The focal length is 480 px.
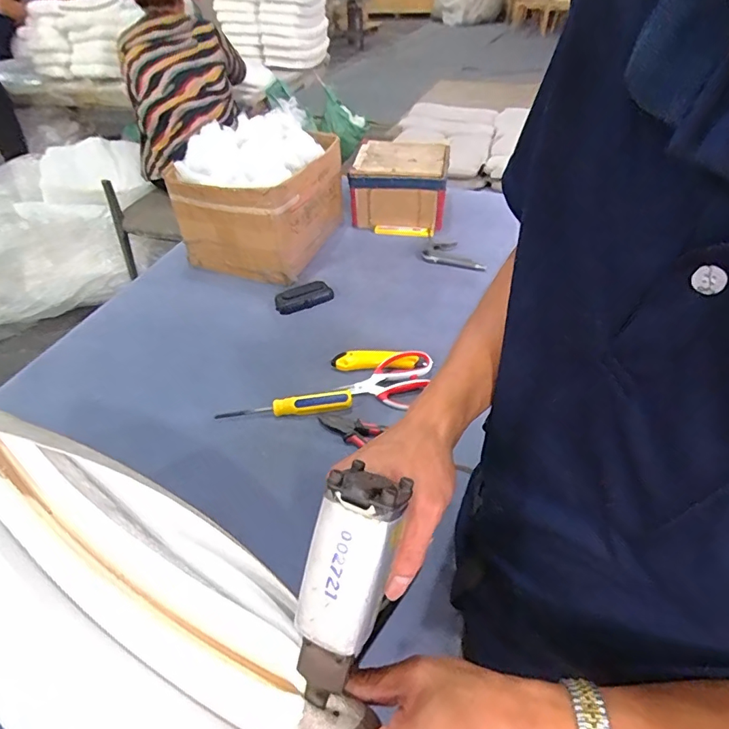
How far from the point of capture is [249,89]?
2.079m

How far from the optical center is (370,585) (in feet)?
0.810

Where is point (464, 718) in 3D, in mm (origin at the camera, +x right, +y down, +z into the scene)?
(53, 187, 252)

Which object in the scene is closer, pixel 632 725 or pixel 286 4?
pixel 632 725

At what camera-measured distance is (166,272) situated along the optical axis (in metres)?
1.017

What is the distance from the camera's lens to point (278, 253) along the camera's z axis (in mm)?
890

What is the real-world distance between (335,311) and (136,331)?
1.182 ft

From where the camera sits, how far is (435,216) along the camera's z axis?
1.067 metres

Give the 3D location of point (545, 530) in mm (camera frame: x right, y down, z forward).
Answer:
(120, 110, 316)

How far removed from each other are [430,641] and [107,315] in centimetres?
80.2

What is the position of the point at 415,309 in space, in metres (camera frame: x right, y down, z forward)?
(0.095, -0.104, 0.897)

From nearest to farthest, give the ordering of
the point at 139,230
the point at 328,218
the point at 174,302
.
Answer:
the point at 174,302
the point at 328,218
the point at 139,230

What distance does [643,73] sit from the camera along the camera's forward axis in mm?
192

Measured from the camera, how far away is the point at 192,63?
5.676ft

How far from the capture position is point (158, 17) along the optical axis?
1562 mm

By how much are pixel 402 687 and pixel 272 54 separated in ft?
8.533

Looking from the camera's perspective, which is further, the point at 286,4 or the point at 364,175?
the point at 286,4

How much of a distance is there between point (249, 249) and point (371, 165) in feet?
1.191

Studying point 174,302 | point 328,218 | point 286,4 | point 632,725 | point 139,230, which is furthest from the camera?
point 286,4

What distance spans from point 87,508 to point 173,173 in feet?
2.351

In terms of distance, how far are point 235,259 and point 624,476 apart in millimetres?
854

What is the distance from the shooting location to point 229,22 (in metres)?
2.073

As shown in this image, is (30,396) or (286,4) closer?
(30,396)
